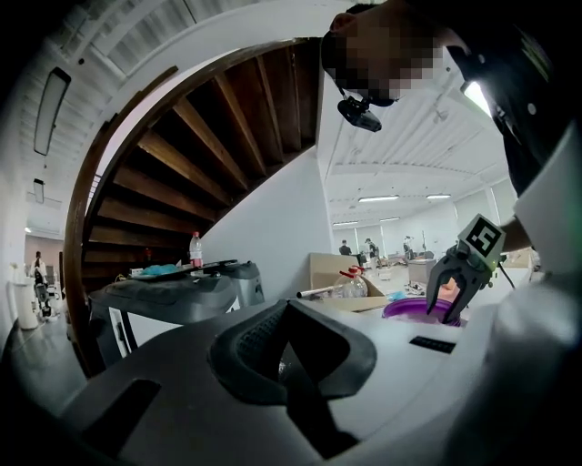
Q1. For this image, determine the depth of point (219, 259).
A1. 1.55 m

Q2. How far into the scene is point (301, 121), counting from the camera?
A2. 1.23 m

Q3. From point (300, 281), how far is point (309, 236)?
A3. 0.53 m

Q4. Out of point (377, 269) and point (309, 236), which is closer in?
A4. point (309, 236)

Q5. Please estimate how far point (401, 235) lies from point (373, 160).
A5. 4.02 m

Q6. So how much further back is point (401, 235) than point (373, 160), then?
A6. 2.39 m

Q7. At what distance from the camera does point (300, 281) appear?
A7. 1.50 m

